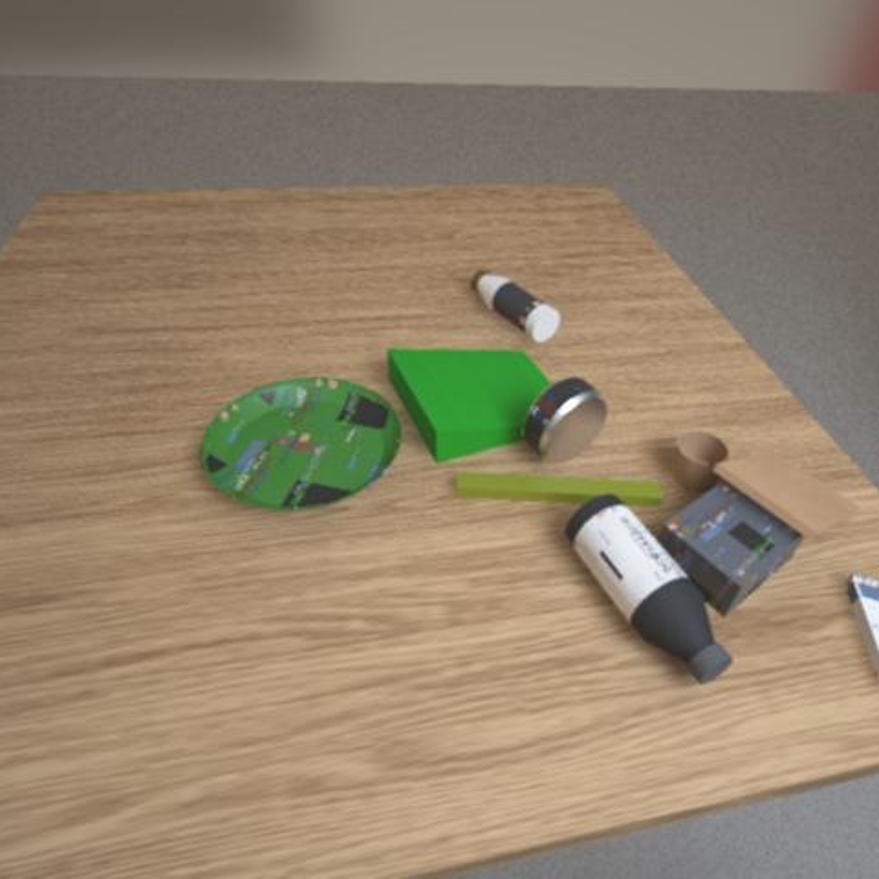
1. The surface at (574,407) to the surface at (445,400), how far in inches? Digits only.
5.4
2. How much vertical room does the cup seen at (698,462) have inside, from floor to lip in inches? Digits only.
1.3
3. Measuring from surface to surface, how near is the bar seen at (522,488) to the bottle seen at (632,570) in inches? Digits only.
1.2
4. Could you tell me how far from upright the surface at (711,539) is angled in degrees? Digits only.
90
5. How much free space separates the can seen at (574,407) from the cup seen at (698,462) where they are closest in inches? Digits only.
2.8
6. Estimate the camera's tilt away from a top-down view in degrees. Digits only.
48
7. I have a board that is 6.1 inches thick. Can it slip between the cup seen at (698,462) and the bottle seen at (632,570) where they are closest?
no
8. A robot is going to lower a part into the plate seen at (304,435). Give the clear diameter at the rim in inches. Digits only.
7.3
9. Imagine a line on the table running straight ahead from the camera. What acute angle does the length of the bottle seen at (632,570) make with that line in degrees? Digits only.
25
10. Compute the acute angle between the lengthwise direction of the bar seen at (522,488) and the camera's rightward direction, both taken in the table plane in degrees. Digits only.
4
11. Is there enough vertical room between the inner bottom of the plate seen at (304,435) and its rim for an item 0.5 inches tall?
yes
